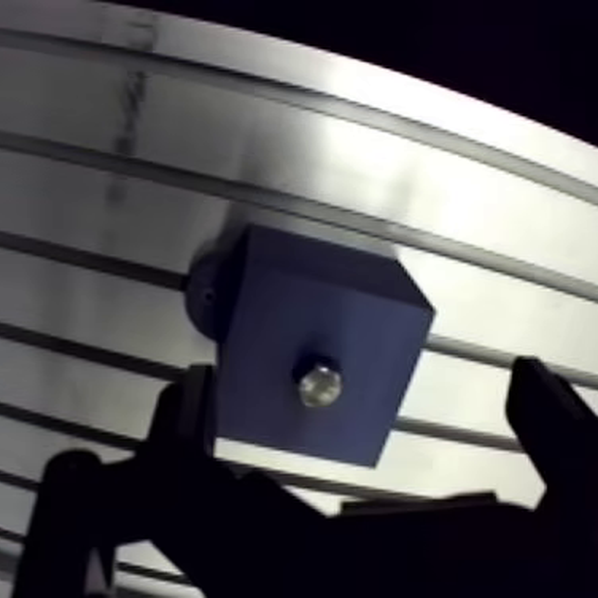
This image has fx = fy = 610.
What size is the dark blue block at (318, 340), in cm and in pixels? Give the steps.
Real span ≈ 9.2 cm
Opposite edges: (292, 451), (341, 247)
Apparent span = √((341 − 292)² + (451 − 247)²) = 210 px
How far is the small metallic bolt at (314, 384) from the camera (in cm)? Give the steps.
Real span ≈ 1.7 cm
Opposite edges: (298, 384), (341, 384)
Apparent span = 341 − 298 = 43 px
Distance = focal length × real span / apparent span = 610 × 1.7 / 43 = 24.1 cm
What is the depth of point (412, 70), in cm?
26.3
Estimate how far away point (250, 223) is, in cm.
28.6
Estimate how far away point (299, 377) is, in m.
0.231
